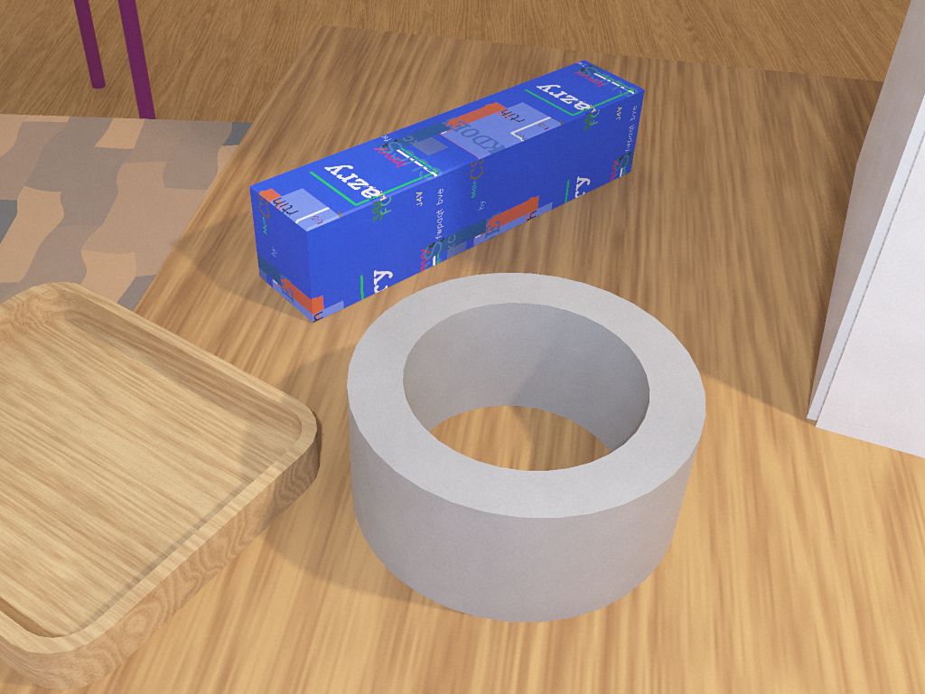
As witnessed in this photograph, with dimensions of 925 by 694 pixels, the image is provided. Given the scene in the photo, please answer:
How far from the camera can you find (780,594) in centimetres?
31.5

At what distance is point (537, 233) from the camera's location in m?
0.459

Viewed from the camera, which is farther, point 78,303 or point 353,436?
point 78,303

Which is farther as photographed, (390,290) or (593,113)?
(593,113)

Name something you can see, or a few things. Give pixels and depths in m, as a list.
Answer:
- box (441, 186): 0.413 m

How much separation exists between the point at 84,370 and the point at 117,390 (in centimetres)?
1.8

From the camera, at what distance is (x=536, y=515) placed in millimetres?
273

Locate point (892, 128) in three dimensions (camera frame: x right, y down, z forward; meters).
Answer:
(0.154, -0.078, 0.364)

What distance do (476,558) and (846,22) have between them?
8.462 ft

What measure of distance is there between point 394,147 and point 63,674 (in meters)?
0.239

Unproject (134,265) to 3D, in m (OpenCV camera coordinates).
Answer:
(-0.139, -0.035, 0.431)

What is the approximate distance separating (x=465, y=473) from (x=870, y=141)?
0.289 m

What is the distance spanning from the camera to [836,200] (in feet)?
1.612

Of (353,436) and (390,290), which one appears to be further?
(390,290)

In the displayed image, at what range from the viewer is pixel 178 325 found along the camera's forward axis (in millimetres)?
401

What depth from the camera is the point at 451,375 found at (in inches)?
13.95

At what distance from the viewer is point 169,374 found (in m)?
0.375

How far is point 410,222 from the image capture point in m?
0.412
